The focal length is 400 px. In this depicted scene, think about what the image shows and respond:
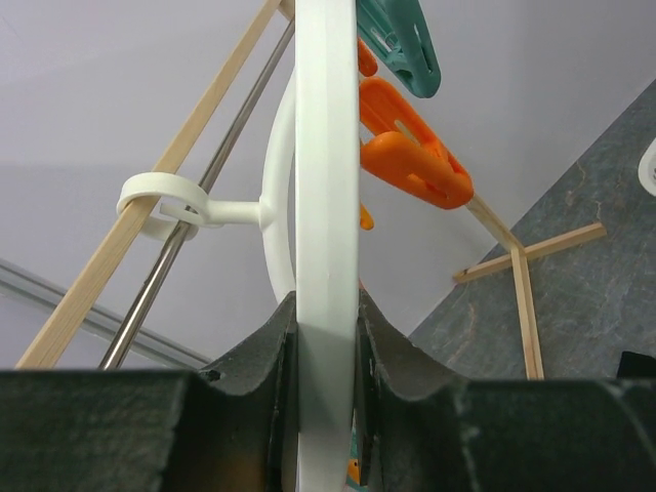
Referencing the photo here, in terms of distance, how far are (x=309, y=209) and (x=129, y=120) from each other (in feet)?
1.776

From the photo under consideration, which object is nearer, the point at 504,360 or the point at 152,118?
the point at 152,118

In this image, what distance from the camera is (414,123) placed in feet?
0.437

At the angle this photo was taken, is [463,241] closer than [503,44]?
No

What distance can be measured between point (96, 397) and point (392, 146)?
0.097 m

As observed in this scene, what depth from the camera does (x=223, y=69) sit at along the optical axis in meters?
0.330

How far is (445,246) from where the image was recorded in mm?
774

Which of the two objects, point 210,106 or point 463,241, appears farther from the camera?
point 463,241

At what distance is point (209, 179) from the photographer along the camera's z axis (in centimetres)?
29.2

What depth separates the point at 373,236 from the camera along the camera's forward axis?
2.379 feet

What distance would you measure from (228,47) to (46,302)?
1.481 ft

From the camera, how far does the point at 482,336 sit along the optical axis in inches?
27.83

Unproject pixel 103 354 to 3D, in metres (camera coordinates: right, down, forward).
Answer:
(-0.364, 0.168, 0.628)

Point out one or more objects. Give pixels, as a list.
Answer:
- ring [326, 196]

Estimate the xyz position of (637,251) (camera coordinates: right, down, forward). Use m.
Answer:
(0.452, 0.006, 0.591)

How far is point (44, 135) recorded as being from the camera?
0.521 metres

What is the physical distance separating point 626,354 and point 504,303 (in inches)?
8.32

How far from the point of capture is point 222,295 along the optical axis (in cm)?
69.5
